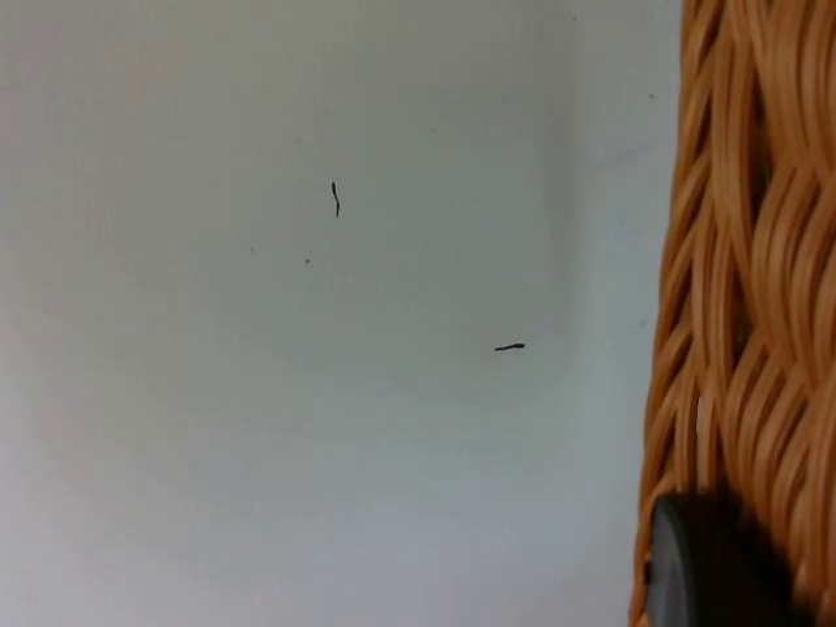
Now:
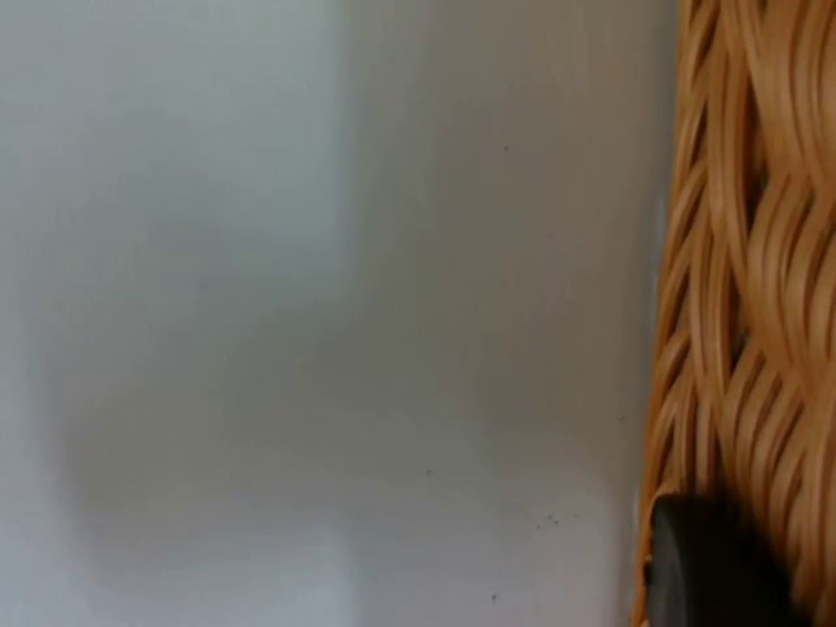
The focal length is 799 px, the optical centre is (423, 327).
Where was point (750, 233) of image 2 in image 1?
moved
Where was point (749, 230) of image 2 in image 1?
moved
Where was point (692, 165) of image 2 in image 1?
moved
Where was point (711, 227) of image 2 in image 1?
moved
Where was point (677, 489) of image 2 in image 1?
on the gripper
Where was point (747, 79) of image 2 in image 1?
moved
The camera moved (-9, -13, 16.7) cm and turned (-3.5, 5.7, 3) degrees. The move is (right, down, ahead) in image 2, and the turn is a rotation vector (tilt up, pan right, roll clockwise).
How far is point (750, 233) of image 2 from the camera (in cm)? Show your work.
Same point in image 1: it moved, so can't triangulate
Estimated depth ~ 11.0 cm
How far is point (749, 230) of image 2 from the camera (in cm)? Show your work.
Same point in image 1: it moved, so can't triangulate
Estimated depth ~ 11.1 cm
